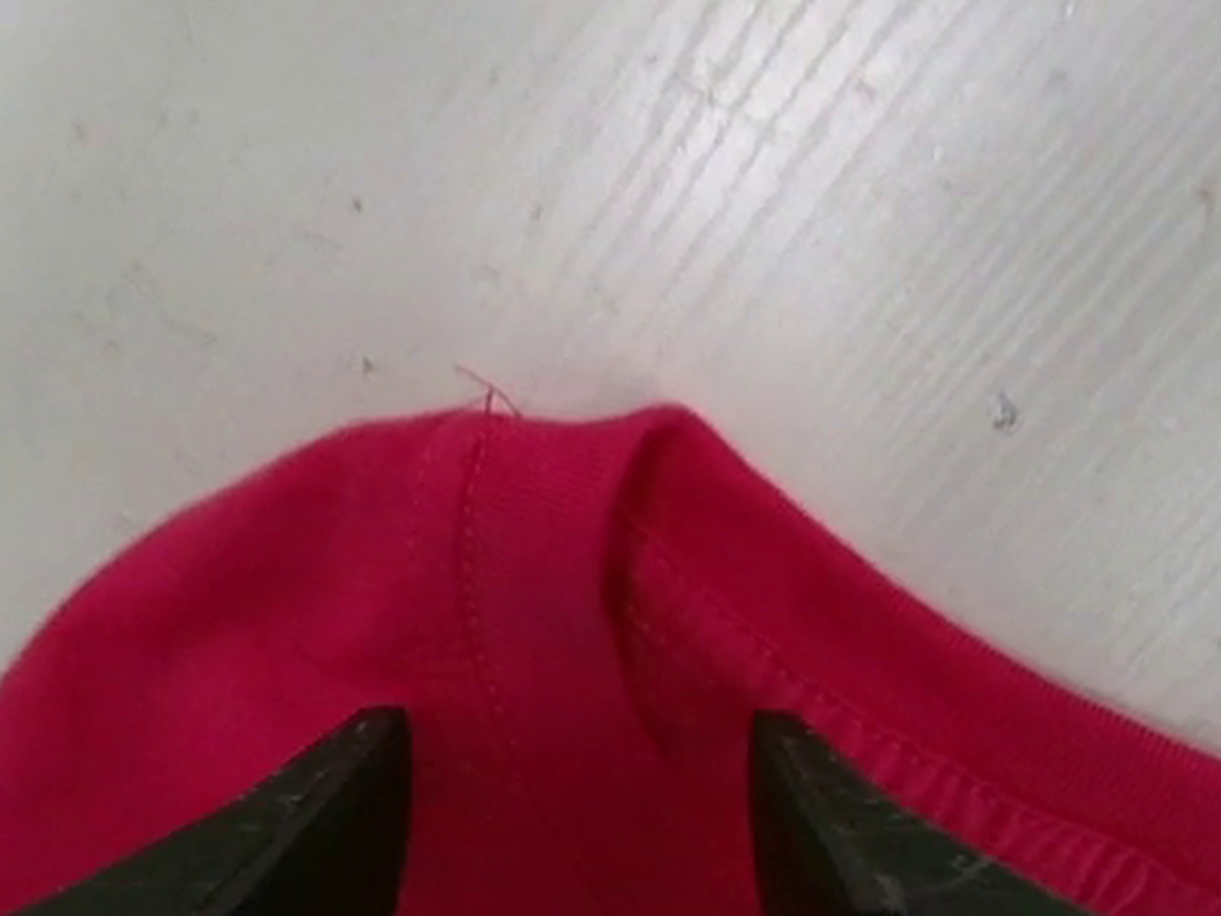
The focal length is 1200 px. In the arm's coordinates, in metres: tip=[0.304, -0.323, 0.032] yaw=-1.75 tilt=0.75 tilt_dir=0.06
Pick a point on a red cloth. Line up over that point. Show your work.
Red cloth: at (578, 599)
Spot straight below the gripper: (577, 725)
Gap right in the image ≈ 0.000 m
Gap up in the image ≈ 0.016 m
Image right, in the arm's axes = (cos(yaw), sin(yaw)) = (cos(-1.75), sin(-1.75)) = (-0.178, -0.984)
Image up, in the arm's axes = (-sin(yaw), cos(yaw)) = (0.984, -0.178)
Move = gap right × image right + gap up × image up = 0.000 × (-0.178, -0.984) + 0.016 × (0.984, -0.178) = (0.016, -0.003) m
Target = tip + move = (0.304, -0.323) + (0.016, -0.003) = (0.320, -0.326) m
Distance to move = √(0.016² + (-0.003)²) = 0.016 m
Lined up to begin with (within 0.02 m)? 0.016 < 0.02, so yes
